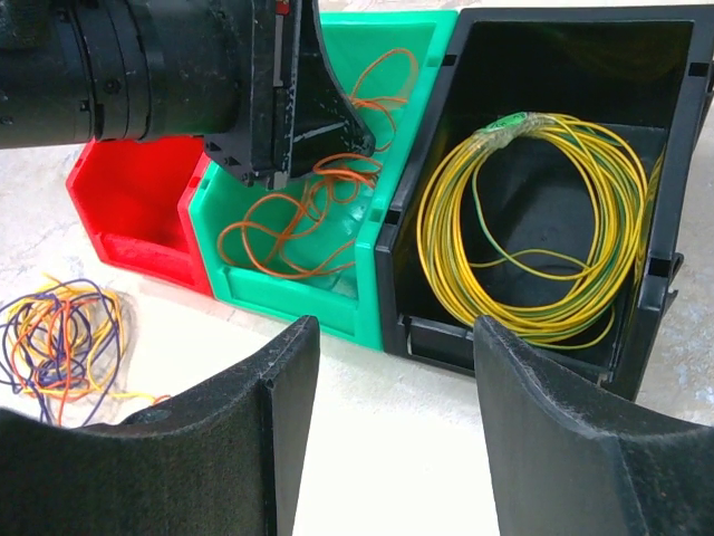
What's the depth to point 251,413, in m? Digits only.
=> 0.08
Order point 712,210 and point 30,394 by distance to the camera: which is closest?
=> point 712,210
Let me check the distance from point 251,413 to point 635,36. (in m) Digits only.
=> 0.24
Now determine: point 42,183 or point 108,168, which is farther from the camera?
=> point 42,183
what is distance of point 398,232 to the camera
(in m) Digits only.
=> 0.22
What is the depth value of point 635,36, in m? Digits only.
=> 0.22
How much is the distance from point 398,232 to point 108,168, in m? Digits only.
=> 0.23
